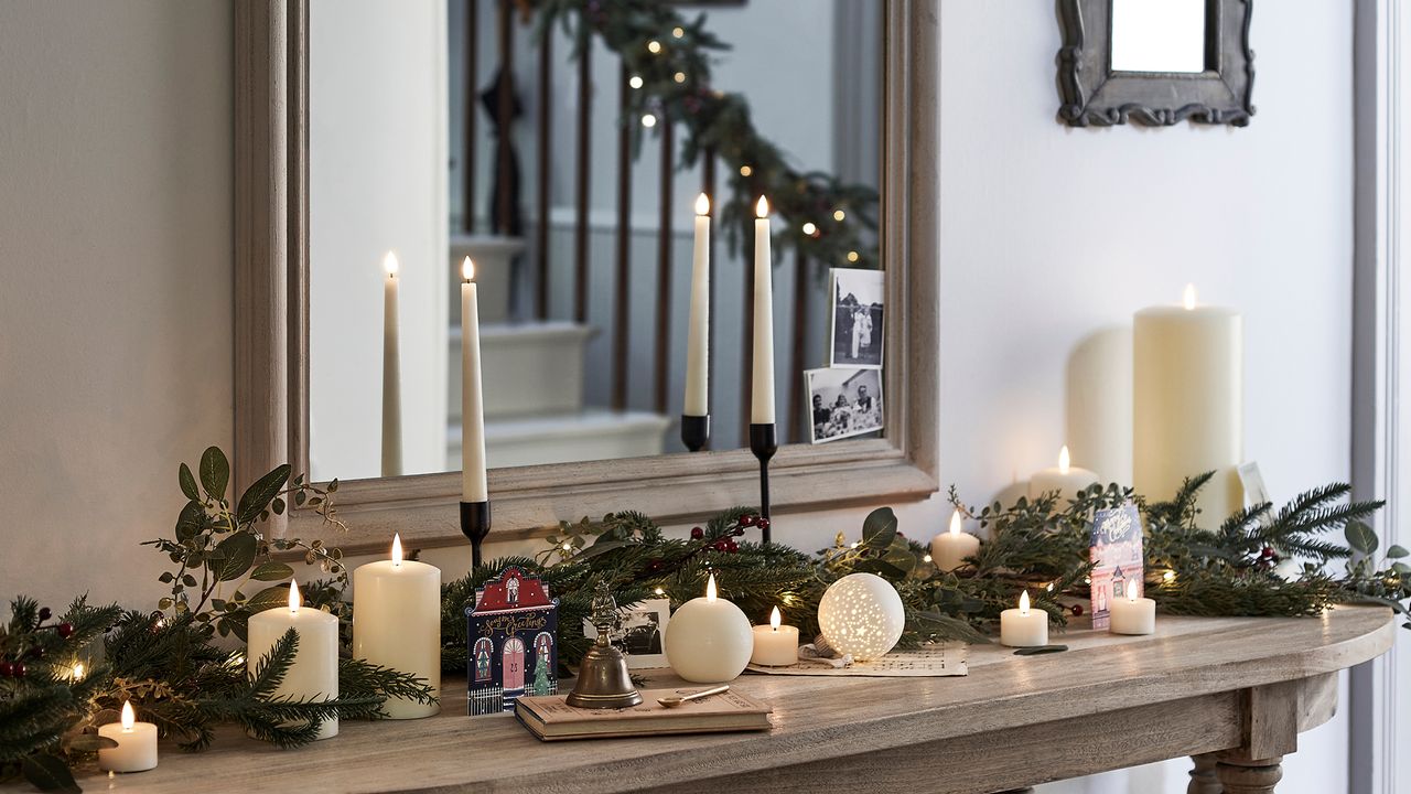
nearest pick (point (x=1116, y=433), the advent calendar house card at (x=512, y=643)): The advent calendar house card at (x=512, y=643)
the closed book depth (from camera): 1.97 meters
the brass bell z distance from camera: 2.00 meters
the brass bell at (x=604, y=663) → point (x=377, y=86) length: 0.63 meters
